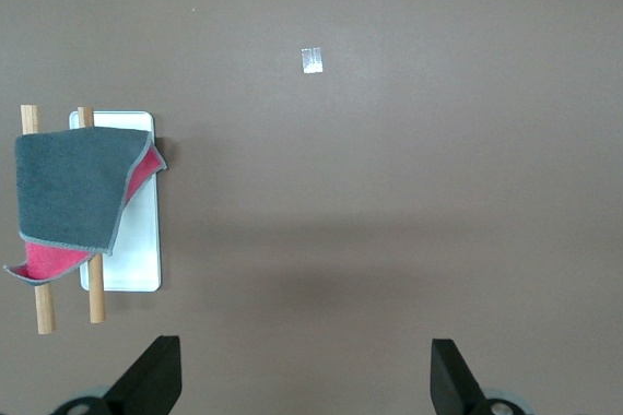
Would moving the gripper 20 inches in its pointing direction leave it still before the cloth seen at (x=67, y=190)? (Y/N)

N.

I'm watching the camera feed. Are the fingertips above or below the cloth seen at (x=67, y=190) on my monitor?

Below.

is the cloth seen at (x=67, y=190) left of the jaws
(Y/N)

Y.

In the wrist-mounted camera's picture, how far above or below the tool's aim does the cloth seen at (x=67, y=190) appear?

1.3 inches up.

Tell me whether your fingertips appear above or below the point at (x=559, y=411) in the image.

Above.

